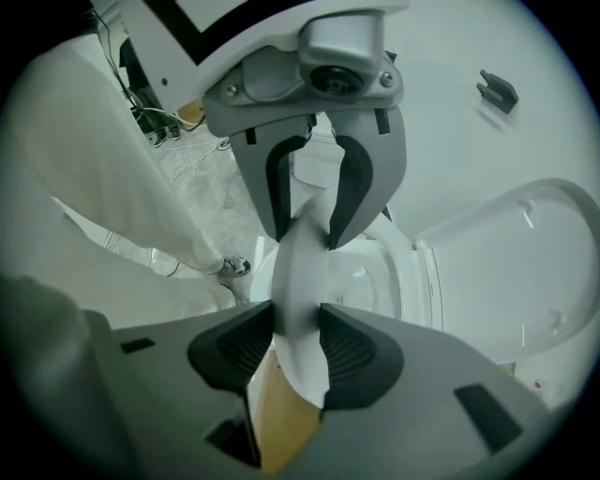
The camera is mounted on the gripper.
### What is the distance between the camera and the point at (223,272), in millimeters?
705

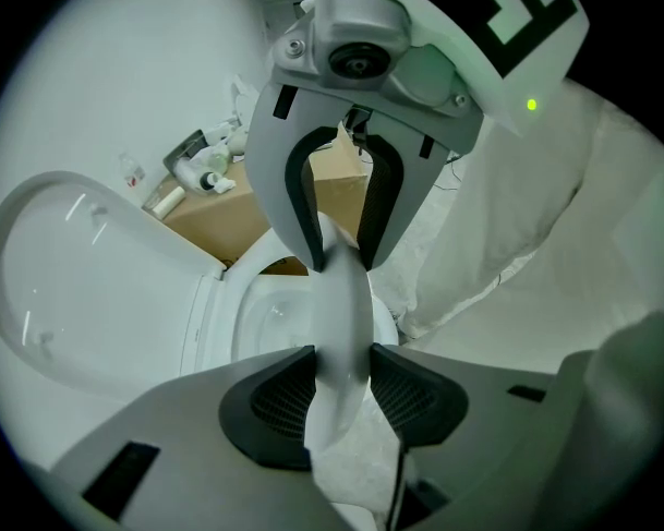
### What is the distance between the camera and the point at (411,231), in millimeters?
989

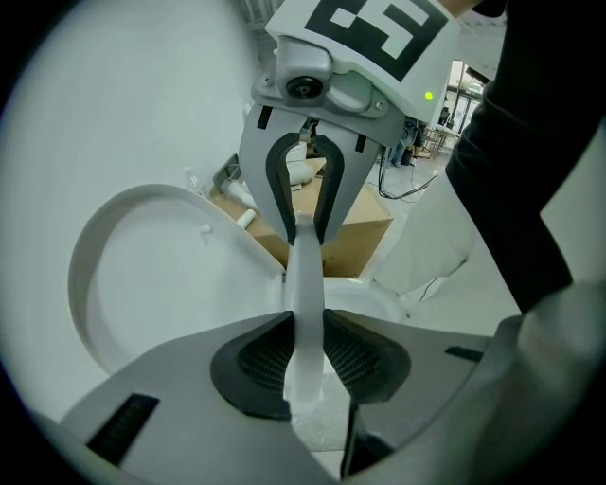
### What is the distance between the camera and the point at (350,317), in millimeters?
89

